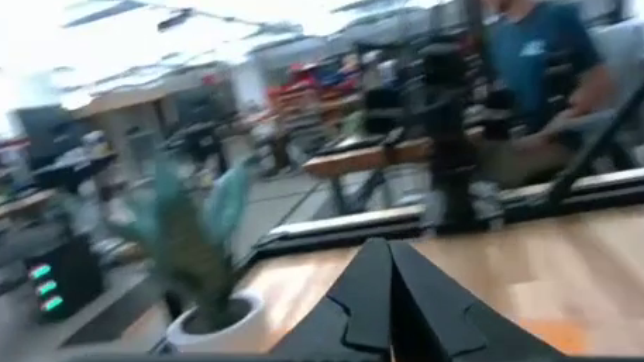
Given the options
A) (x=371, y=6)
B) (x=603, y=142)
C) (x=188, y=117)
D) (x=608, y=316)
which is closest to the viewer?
(x=608, y=316)

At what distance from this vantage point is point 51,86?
4.64 metres

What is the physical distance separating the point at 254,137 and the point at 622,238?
15.136 feet

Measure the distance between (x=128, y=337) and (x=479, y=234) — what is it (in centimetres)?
268.8

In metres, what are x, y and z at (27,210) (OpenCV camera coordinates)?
(-2.414, 0.244, 3.874)

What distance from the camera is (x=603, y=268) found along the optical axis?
0.52 m

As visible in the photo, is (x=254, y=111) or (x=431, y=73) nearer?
(x=431, y=73)

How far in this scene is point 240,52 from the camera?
485.9 centimetres

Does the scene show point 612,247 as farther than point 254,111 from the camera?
No

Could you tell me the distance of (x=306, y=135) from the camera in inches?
184.74

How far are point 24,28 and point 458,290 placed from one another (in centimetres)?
545.3

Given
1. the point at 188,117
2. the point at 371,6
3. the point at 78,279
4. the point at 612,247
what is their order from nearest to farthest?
the point at 612,247 < the point at 78,279 < the point at 371,6 < the point at 188,117

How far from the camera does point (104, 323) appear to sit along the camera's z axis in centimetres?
312.8

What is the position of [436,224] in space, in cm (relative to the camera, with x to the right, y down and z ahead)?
(19.1, 7.3, 74.9)

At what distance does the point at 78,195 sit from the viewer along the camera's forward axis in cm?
425.0

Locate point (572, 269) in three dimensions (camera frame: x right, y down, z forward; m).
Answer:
(0.306, 0.108, 0.534)

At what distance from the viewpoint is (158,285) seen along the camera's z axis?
452mm

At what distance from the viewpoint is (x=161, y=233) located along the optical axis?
41.7 centimetres

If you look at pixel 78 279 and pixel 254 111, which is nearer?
pixel 78 279

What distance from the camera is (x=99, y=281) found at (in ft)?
12.26

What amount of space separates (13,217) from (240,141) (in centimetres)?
215.4

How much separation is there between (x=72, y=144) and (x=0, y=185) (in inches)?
25.78

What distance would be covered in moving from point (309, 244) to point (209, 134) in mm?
4333
